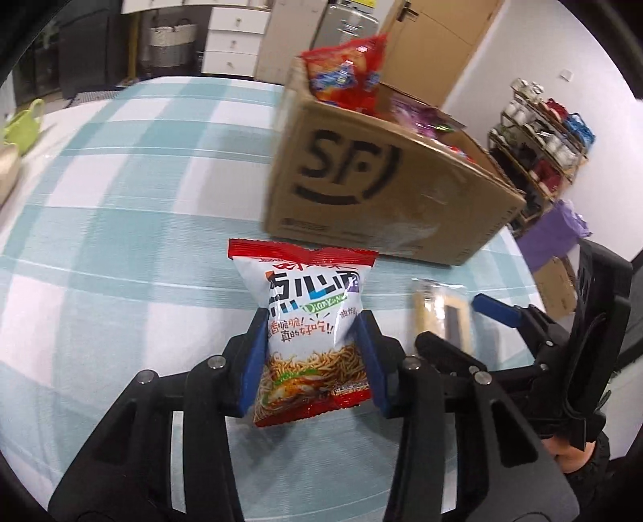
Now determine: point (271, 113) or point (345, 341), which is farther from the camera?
Point (271, 113)
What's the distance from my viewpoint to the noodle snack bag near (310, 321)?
~4.5 inches
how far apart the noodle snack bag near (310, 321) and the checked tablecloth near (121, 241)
~7.2 inches
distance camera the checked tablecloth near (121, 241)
~6.6 inches
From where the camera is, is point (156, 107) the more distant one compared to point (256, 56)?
No
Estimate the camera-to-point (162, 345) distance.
~5.5 inches
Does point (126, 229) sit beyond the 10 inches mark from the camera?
No
